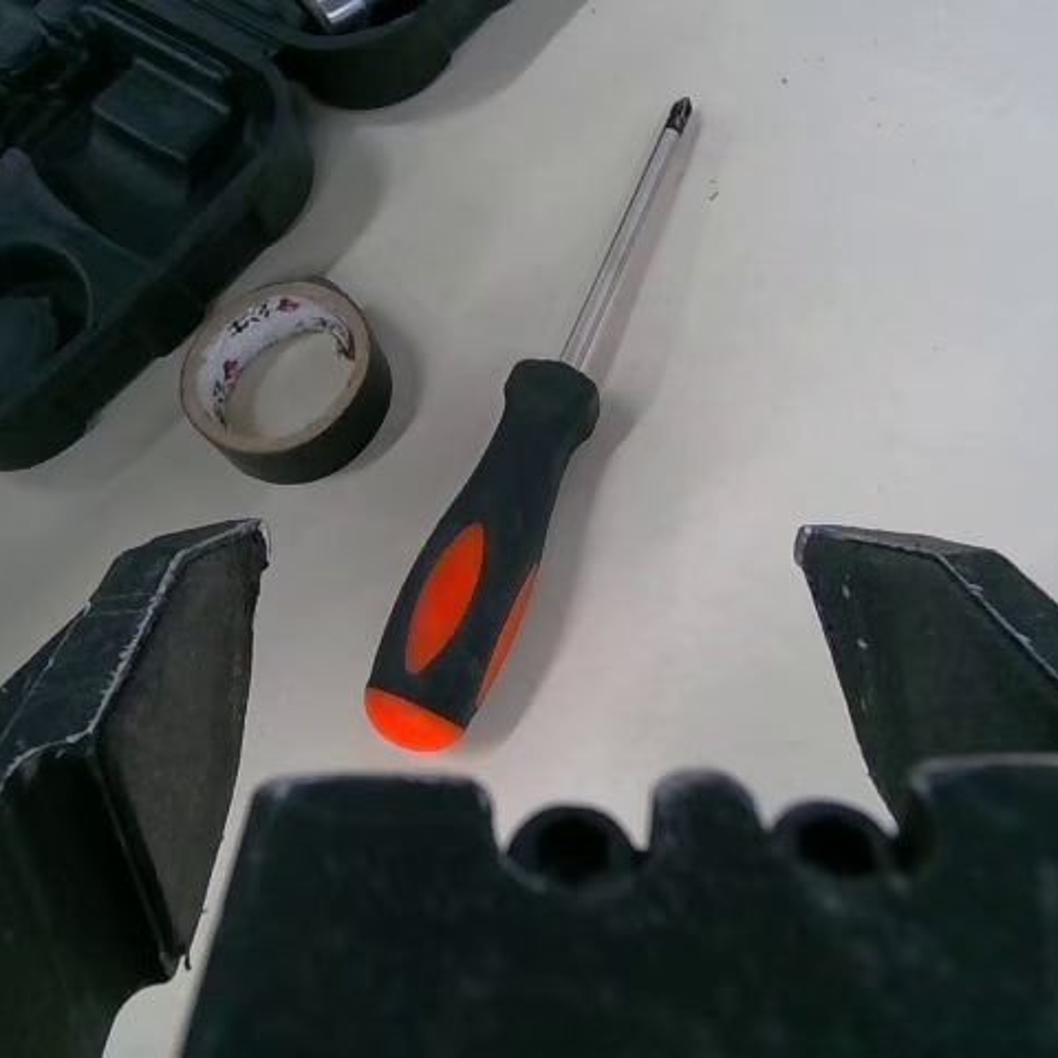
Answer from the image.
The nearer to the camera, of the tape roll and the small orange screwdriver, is the small orange screwdriver.
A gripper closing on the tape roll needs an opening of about 47 millimetres.
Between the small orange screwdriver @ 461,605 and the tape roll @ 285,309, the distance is 98 millimetres.
